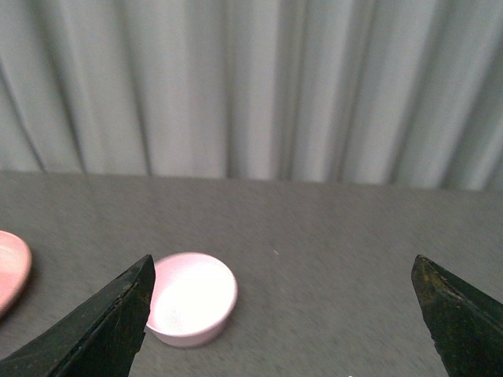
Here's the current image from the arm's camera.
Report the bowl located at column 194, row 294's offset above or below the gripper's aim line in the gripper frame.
down by 26.9 cm

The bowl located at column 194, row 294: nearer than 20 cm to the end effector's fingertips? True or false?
false

